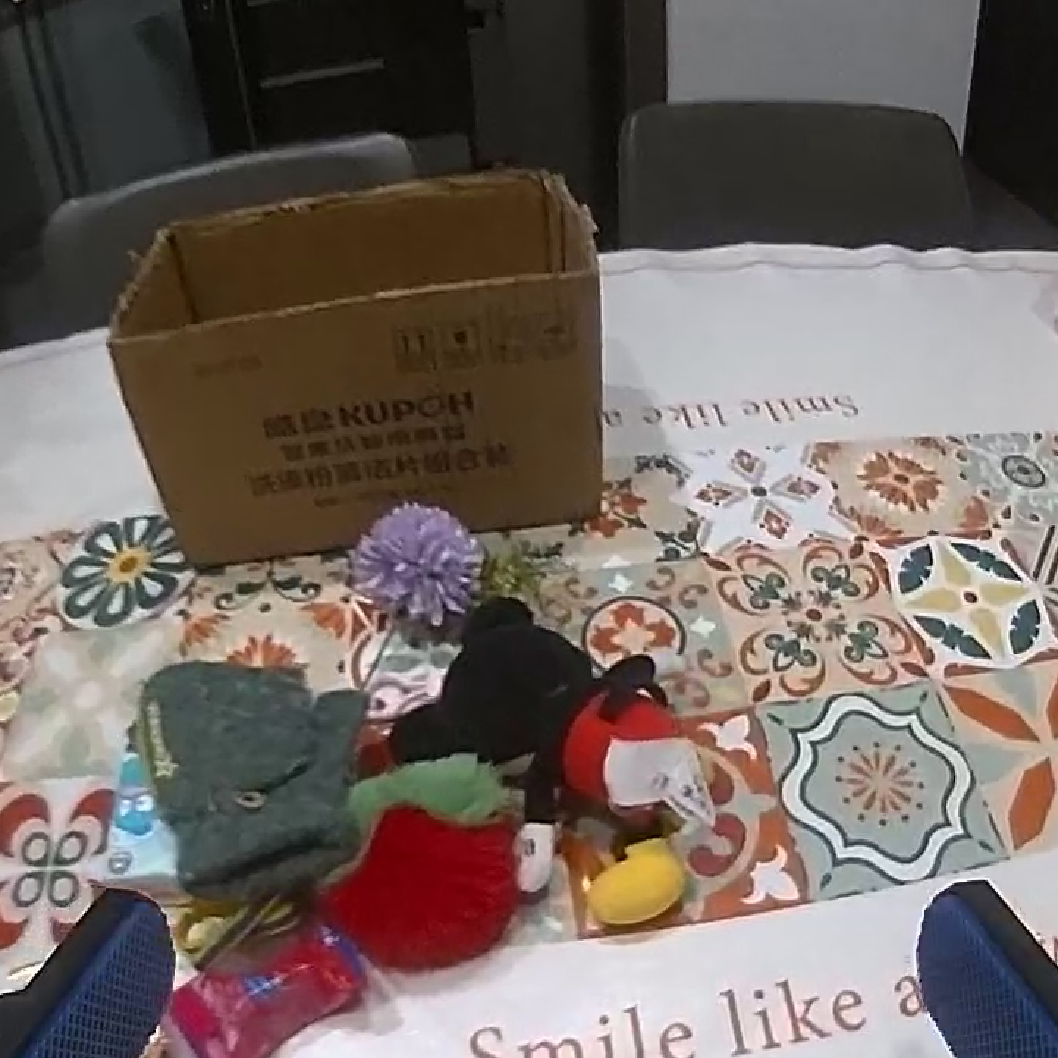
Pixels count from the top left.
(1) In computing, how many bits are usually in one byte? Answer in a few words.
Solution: Eight bits
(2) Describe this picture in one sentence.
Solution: An open cardboard box stands on a table with a patterned cloth, with a pile of soft toys and other small items in front of it and two chairs behind.
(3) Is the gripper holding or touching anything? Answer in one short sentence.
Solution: No, the gripper is open and isn't holding anything.
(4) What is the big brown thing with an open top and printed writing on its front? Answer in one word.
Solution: Box
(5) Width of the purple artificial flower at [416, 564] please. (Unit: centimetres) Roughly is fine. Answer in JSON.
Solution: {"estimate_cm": 6}
